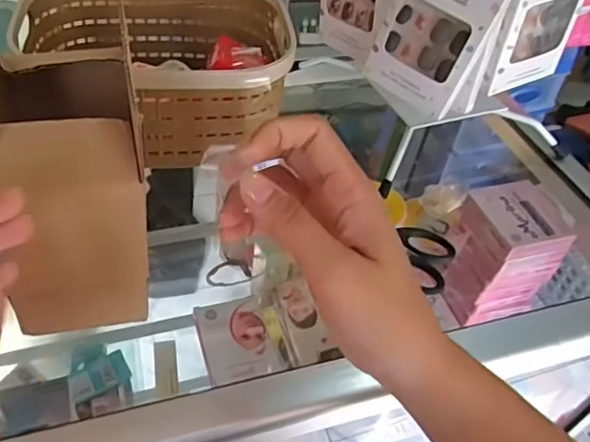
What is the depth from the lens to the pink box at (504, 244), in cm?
59.7
